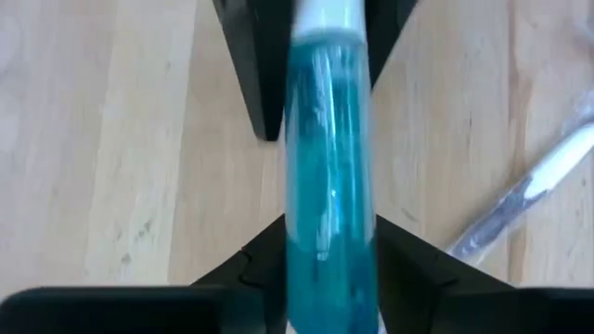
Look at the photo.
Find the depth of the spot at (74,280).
Roughly 15.9 centimeters from the viewpoint.
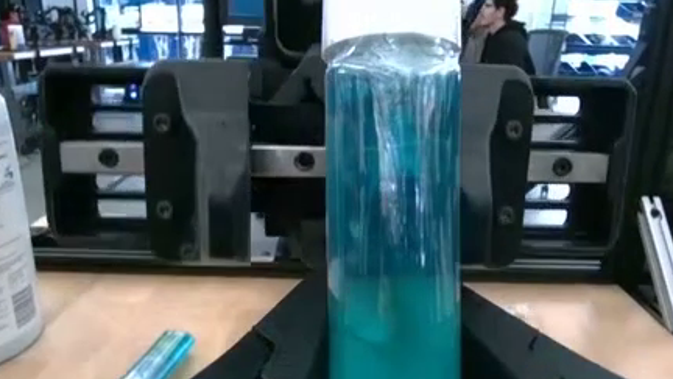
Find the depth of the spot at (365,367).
Roughly 7.7 centimeters from the viewpoint.
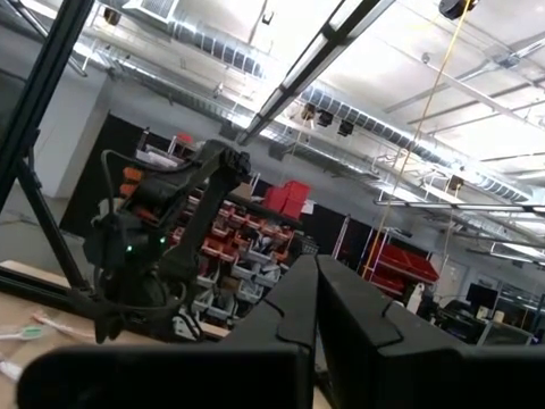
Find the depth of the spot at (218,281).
Roughly 238.8 centimeters from the viewpoint.
